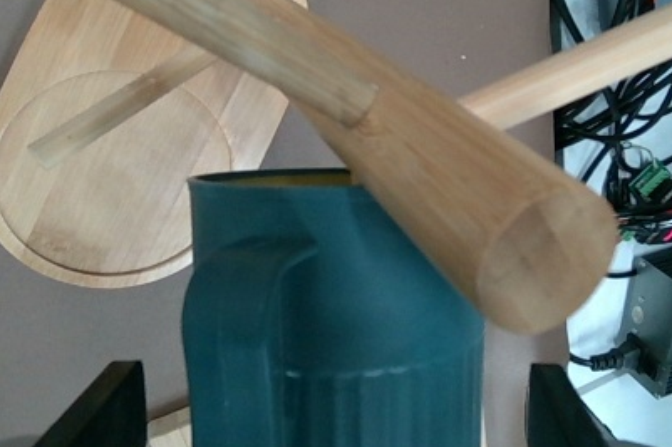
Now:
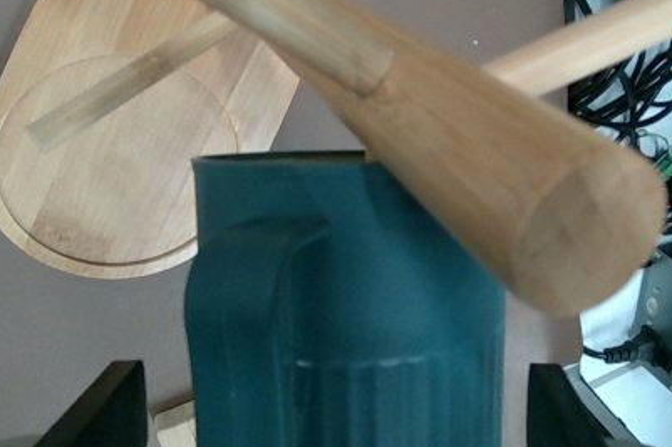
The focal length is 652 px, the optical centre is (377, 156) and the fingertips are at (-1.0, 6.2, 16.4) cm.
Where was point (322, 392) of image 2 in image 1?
[309, 401]
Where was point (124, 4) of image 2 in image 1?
[121, 21]
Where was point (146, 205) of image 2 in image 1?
[141, 216]
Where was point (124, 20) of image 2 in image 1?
[121, 36]
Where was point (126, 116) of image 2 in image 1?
[122, 130]
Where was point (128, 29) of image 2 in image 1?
[124, 45]
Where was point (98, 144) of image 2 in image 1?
[94, 158]
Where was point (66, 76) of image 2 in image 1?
[63, 90]
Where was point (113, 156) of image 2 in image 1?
[108, 169]
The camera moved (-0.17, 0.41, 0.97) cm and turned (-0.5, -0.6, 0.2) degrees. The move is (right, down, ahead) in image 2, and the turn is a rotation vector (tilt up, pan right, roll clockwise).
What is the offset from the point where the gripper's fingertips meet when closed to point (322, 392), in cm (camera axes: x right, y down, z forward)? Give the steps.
Same point in image 1: (309, 401)
Lens distortion: small
Corrected for the turn = (309, 401) rotated by (0.5, 0.6, -0.2) degrees = (317, 395)
Shift in x = 317 − 322 = -5 px, too small to triangulate
Depth by eye ≈ 13.2 cm
Right of the camera = (x − centre x) × depth ÷ focal length = (322 − 377) × 13.2 ÷ 652 = -1.1 cm
Down from the camera = (y − centre y) × depth ÷ focal length = (392 − 156) × 13.2 ÷ 652 = 4.8 cm
Offset = (right, down, depth) − fingertips = (-1.1, 4.8, 13.2) − (-1.0, 6.2, 16.4) = (-0.1, -1.4, -3.2) cm
Between the fingers? maybe
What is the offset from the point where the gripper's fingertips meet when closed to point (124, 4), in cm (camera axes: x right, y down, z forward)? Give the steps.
Same point in image 1: (121, 21)
Lens distortion: small, but the shift is too small to rely on once the turn is undone
Depth by eye ≈ 31.0 cm
Right of the camera = (x − centre x) × depth ÷ focal length = (124 − 377) × 31.0 ÷ 652 = -12.0 cm
Down from the camera = (y − centre y) × depth ÷ focal length = (4 − 156) × 31.0 ÷ 652 = -7.2 cm
Offset = (right, down, depth) − fingertips = (-12.0, -7.2, 31.0) − (-1.0, 6.2, 16.4) = (-11.0, -13.4, 14.6) cm
Between the fingers? no
